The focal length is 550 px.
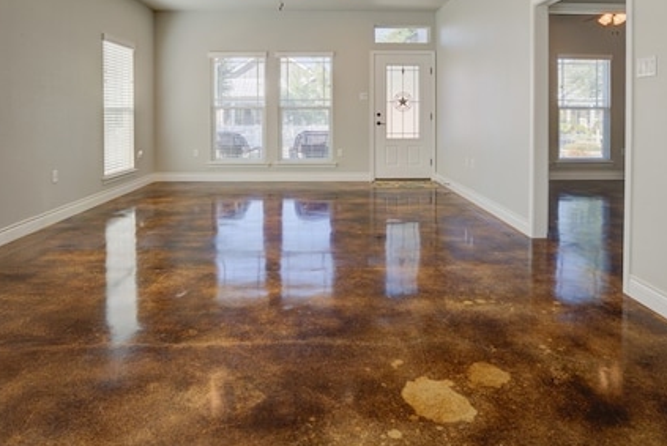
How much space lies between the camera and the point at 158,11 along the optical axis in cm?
880

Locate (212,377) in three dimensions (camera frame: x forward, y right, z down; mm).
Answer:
(2330, -493, 632)

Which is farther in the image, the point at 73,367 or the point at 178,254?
the point at 178,254

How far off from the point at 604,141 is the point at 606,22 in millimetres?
2364

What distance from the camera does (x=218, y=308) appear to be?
3.17m

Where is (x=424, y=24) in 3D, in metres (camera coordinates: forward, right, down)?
(8.68, 1.50, -3.25)

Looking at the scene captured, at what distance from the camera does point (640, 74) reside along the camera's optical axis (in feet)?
9.89

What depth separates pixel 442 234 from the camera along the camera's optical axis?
16.3 feet

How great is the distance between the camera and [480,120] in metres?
6.40

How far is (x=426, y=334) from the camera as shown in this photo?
270 centimetres

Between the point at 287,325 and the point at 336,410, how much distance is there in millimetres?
899

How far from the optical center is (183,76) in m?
8.98

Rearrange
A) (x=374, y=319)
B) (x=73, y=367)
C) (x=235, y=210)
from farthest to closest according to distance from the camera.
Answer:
(x=235, y=210)
(x=374, y=319)
(x=73, y=367)

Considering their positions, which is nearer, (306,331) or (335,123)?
(306,331)

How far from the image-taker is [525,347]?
2.52 meters

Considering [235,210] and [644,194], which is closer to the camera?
[644,194]

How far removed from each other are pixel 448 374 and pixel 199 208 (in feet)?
15.7

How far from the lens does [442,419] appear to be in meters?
1.94

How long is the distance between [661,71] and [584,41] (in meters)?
6.70

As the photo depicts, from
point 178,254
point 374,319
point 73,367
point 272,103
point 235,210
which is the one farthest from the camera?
point 272,103

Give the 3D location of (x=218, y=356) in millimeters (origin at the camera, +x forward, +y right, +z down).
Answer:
(2528, -508, 596)

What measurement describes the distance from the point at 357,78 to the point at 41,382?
737cm

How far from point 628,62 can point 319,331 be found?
2.43 meters
